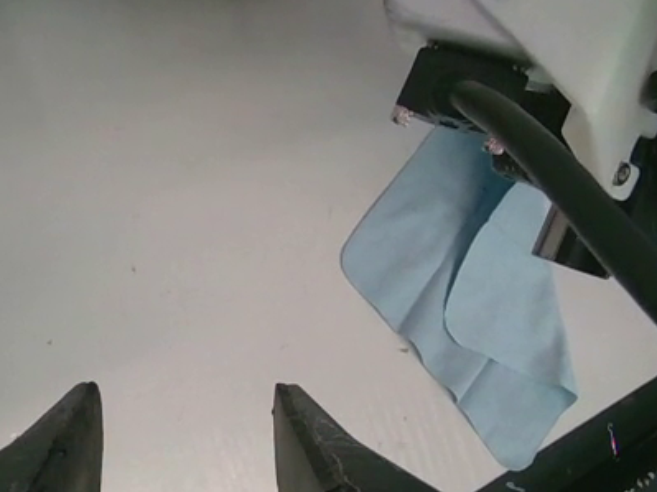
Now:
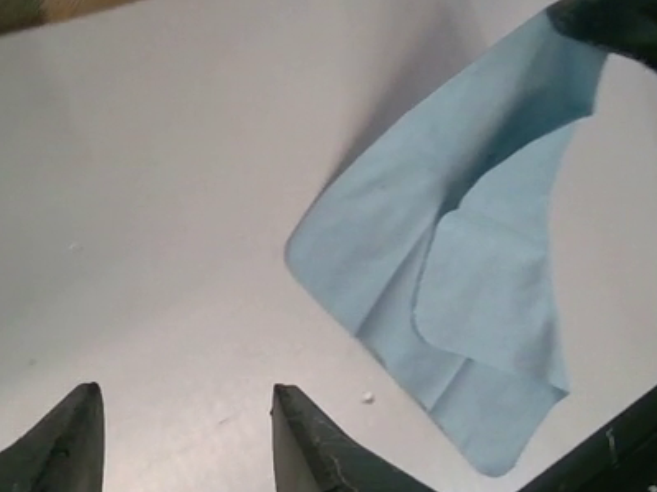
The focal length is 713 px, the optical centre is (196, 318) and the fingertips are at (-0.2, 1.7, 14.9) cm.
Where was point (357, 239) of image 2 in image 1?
[398, 251]
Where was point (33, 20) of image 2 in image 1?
out of view
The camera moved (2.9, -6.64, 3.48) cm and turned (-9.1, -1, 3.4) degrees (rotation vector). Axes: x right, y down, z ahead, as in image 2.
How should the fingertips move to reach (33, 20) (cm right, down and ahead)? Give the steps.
In image 1: out of view, so can't triangulate
Estimated depth ≈ 14.7 cm
Right of the camera = (x - centre x) · depth / focal length = (33 - 196) · 14.7 / 713 = -3.4 cm
Down from the camera = (y - centre y) · depth / focal length = (20 - 318) · 14.7 / 713 = -6.1 cm
From the fingertips = (right, down, depth) - fingertips = (-3.4, -6.1, 14.7) - (-0.2, 1.7, 14.9) = (-3.2, -7.8, -0.2) cm
Between the fingers? no
